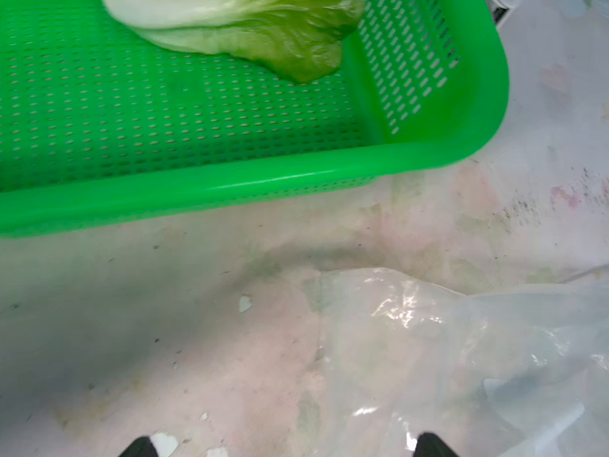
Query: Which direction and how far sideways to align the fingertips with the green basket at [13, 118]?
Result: 19.0cm left
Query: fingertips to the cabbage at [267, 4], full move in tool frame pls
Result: 1.1cm left / 12.8cm up / 18.6cm forward
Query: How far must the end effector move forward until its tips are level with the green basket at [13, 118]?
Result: 18.2cm
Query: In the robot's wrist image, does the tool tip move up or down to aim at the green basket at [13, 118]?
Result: up
